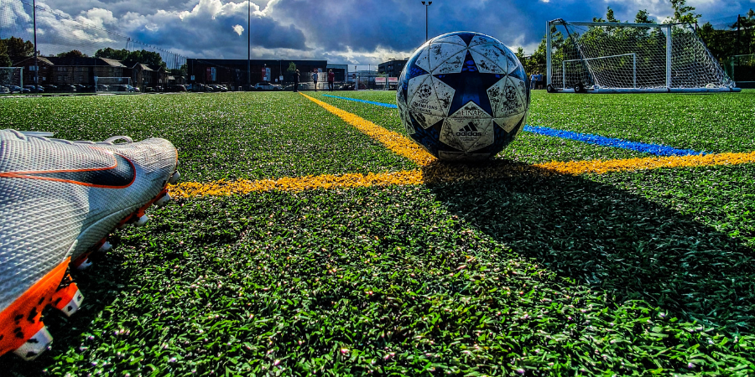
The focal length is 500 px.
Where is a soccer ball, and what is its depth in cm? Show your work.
Location: (463, 95)
Endpoints: (396, 95), (528, 97)
Apparent size = sqrt((528 - 396)^2 + (97 - 95)^2) = 132 px
Real size ≈ 22.0 cm
Distance = focal length * real size / apparent size = 500 * 22.0 / 132 = 83.3 cm
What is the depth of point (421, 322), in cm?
56.1
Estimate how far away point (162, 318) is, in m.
0.567
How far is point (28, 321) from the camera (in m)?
0.533
